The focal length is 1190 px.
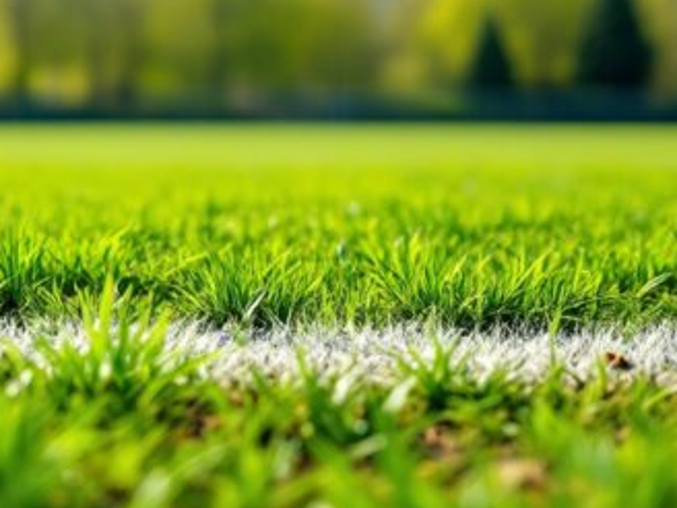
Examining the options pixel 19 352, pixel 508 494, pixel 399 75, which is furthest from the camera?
pixel 399 75

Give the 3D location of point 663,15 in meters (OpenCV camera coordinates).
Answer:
(15.39, -11.45, 58.98)

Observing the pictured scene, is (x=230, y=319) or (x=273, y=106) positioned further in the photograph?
(x=273, y=106)

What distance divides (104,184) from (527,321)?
5.39m

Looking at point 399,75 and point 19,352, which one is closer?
point 19,352

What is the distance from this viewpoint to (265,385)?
8.28ft

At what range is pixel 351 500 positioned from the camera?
1625mm

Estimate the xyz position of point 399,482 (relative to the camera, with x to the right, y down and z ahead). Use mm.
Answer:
(79, 306, 1655)

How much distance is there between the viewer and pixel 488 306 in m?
3.38

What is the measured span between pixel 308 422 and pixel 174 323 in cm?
100

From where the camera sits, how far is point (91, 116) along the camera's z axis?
1805 inches

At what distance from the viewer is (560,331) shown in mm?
3353

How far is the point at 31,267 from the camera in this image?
345 centimetres

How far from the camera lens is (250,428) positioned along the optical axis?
2.09m

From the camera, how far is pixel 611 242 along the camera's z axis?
475 centimetres

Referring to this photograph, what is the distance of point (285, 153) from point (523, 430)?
1674 cm

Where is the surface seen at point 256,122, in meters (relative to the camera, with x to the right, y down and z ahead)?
(-3.32, -5.33, 48.37)

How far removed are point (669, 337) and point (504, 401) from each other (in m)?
0.87

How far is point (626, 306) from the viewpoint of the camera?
353 centimetres

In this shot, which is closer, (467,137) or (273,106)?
(467,137)

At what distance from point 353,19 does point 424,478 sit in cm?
5365

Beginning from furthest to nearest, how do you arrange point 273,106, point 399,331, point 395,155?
1. point 273,106
2. point 395,155
3. point 399,331

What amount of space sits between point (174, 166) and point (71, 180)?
3.47 metres
